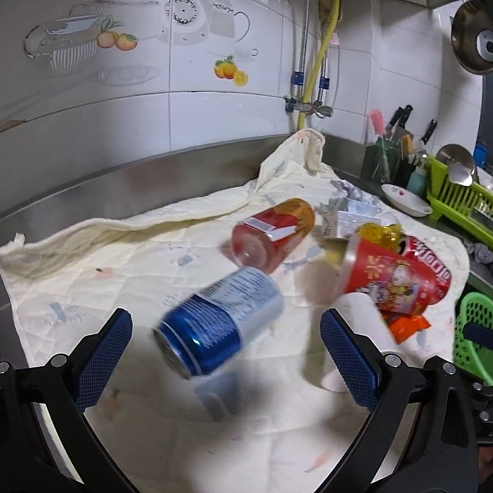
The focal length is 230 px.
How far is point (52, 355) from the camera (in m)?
0.177
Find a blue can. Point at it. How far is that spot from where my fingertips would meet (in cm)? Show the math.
Where the fingertips would meet: at (225, 305), depth ~ 13.1 cm
Blue can: at (225, 315), depth ~ 17.9 cm
Forward = object depth - fingertip depth = 17.9 - 13.1 = 4.8 cm
Right of the fingertips ~ 0.0 cm
Down from the fingertips ~ 2.1 cm
Straight-line distance = sqrt(forward**2 + right**2 + down**2) = sqrt(4.8**2 + 0.0**2 + 2.1**2) = 5.2 cm
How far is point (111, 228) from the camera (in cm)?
29.7
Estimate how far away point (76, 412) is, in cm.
4.2
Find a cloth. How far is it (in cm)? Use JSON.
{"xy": [257, 425], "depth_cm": 15.1}
